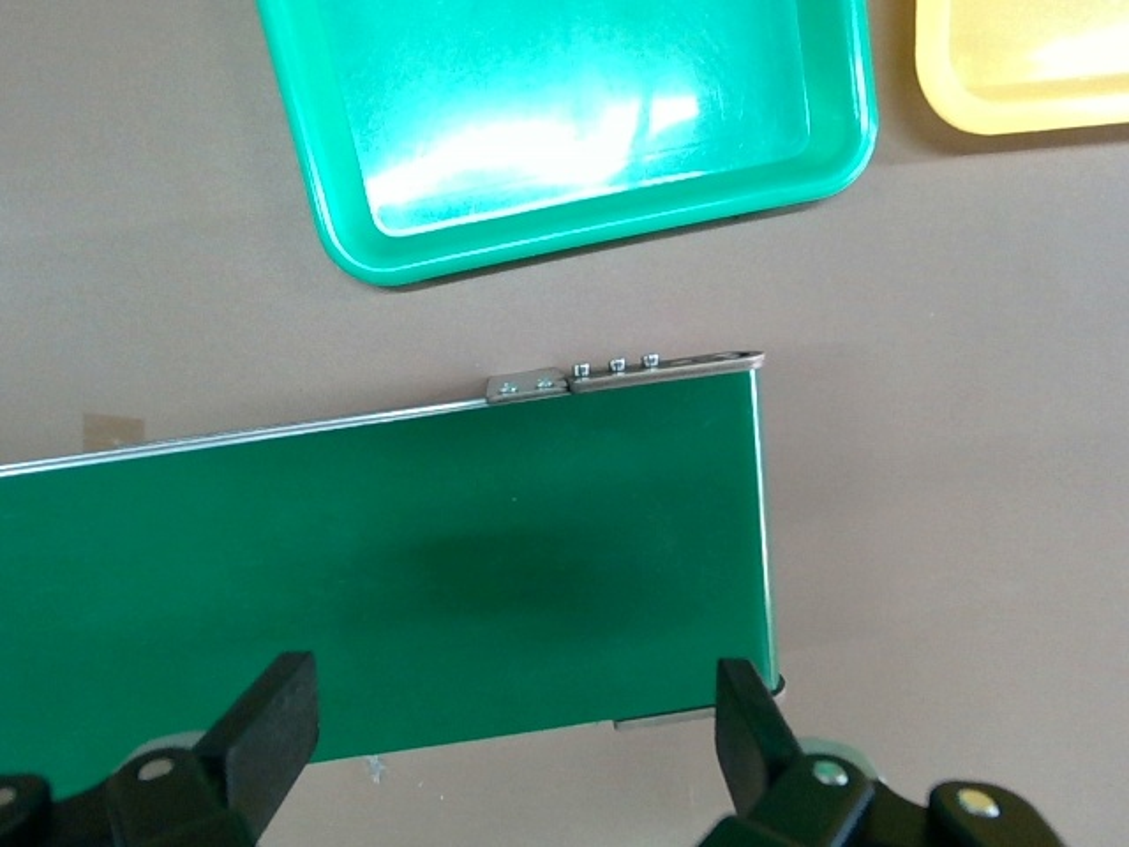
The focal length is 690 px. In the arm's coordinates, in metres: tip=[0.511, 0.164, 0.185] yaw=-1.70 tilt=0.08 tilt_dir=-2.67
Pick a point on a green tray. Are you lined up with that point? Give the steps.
Green tray: at (471, 133)
Where the gripper would land: (527, 519)
Error right in the image ≈ -0.022 m
Error up in the image ≈ 0.167 m
Image right, in the arm's axes = (cos(yaw), sin(yaw)) = (cos(-1.70), sin(-1.70)) = (-0.129, -0.992)
Image up, in the arm's axes = (-sin(yaw), cos(yaw)) = (0.992, -0.129)
Move = error right * image right + error up * image up = -0.022 * (-0.129, -0.992) + 0.167 * (0.992, -0.129) = (0.169, 0.000) m
Goal = tip + move = (0.511, 0.164) + (0.169, 0.000) = (0.680, 0.164) m
Length of the move = sqrt(0.169^2 + 0.000^2) = 0.169 m
Lined up (within 0.02 m)? 0.169 >= 0.02, so no
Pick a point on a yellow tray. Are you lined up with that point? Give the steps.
Yellow tray: at (1006, 66)
Where the gripper would land: (527, 519)
Error right in the image ≈ 0.231 m
Error up in the image ≈ 0.195 m
Image right, in the arm's axes = (cos(yaw), sin(yaw)) = (cos(-1.70), sin(-1.70)) = (-0.129, -0.992)
Image up, in the arm's axes = (-sin(yaw), cos(yaw)) = (0.992, -0.129)
Move = error right * image right + error up * image up = 0.231 * (-0.129, -0.992) + 0.195 * (0.992, -0.129) = (0.164, -0.254) m
Goal = tip + move = (0.511, 0.164) + (0.164, -0.254) = (0.675, -0.090) m
Length of the move = sqrt(0.164^2 + (-0.254)^2) = 0.302 m
Lined up (within 0.02 m)? 0.302 >= 0.02, so no
